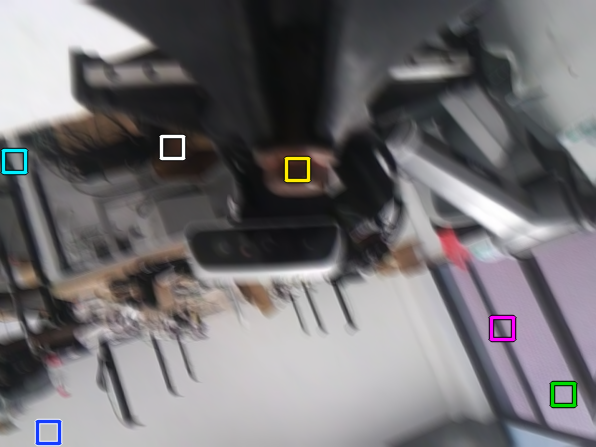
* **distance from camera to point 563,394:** 378cm
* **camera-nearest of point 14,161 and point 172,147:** point 14,161
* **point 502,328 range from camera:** 415cm
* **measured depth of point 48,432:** 445cm
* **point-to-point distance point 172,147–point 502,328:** 343cm
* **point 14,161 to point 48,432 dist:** 368cm
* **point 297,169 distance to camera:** 11cm
